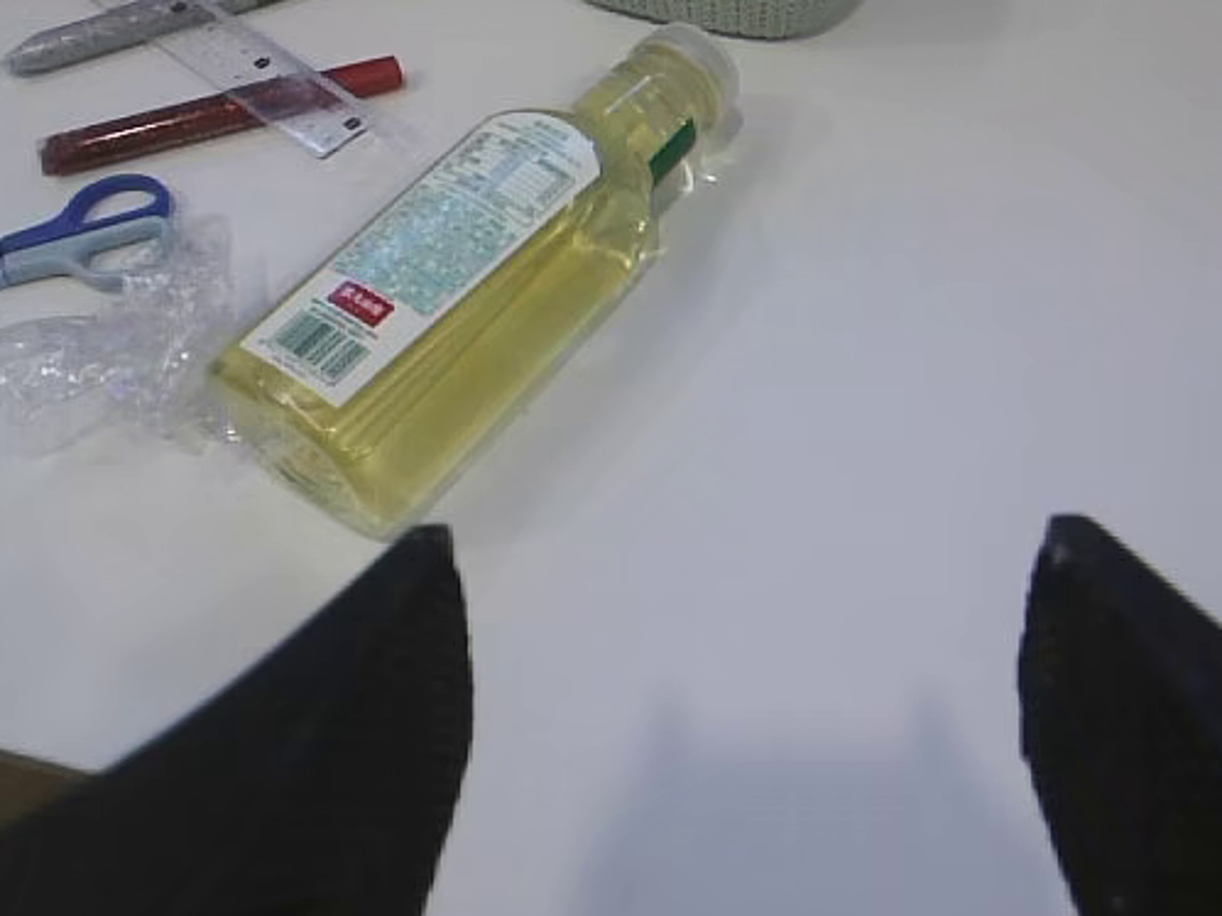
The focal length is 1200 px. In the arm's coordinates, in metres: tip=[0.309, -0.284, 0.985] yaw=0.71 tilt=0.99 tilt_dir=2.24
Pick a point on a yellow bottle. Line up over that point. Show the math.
Yellow bottle: at (466, 285)
Where the gripper would land: (675, 866)
Gap right in the image ≈ -0.065 m
Gap up in the image ≈ 0.147 m
Image right, in the arm's axes = (cos(yaw), sin(yaw)) = (cos(0.71), sin(0.71)) = (0.758, 0.652)
Image up, in the arm's axes = (-sin(yaw), cos(yaw)) = (-0.652, 0.758)
Move = gap right × image right + gap up × image up = -0.065 × (0.758, 0.652) + 0.147 × (-0.652, 0.758) = (-0.145, 0.069) m
Target = tip + move = (0.309, -0.284) + (-0.145, 0.069) = (0.164, -0.215) m
Length of the move = √((-0.145)² + 0.069²) = 0.161 m
Lined up already (within 0.02 m)? 0.161 ≥ 0.02, so no
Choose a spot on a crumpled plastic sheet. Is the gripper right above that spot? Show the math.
Crumpled plastic sheet: at (99, 351)
Where the gripper would land: (675, 866)
Gap right in the image ≈ -0.177 m
Gap up in the image ≈ 0.142 m
Image right, in the arm's axes = (cos(yaw), sin(yaw)) = (cos(0.71), sin(0.71)) = (0.758, 0.652)
Image up, in the arm's axes = (-sin(yaw), cos(yaw)) = (-0.652, 0.758)
Move = gap right × image right + gap up × image up = -0.177 × (0.758, 0.652) + 0.142 × (-0.652, 0.758) = (-0.227, -0.008) m
Target = tip + move = (0.309, -0.284) + (-0.227, -0.008) = (0.082, -0.292) m
Length of the move = √((-0.227)² + (-0.008)²) = 0.227 m
Lined up (within 0.02 m)? 0.227 ≥ 0.02, so no
